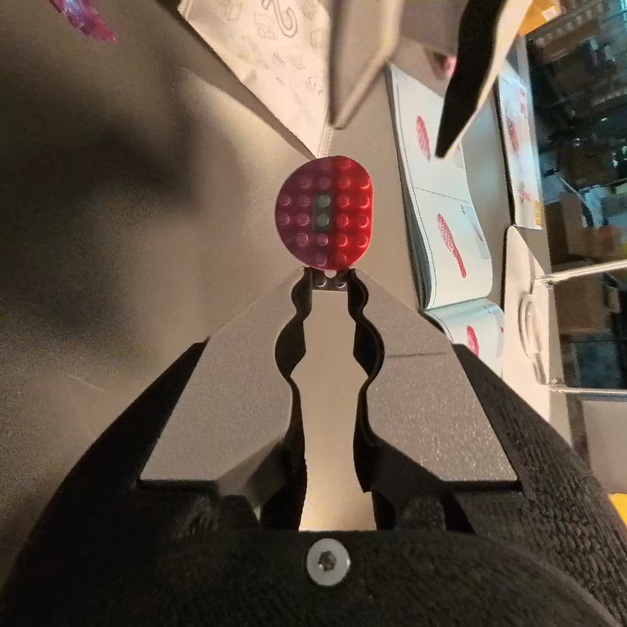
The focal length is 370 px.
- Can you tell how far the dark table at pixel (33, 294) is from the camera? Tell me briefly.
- It's 12.2 centimetres away.
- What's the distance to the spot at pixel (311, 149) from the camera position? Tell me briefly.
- Approximately 21.4 centimetres.
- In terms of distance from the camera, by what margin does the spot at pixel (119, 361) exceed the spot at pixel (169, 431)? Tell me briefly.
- It's 6.2 centimetres deeper.
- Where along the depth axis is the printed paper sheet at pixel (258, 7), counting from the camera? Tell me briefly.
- I'd say 18.7 centimetres.
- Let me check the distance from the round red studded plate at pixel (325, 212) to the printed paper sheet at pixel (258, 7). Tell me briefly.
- It's about 12.7 centimetres.
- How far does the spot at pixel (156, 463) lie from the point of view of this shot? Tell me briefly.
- Maybe 6.9 centimetres.
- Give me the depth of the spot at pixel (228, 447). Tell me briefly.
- 7.2 centimetres.
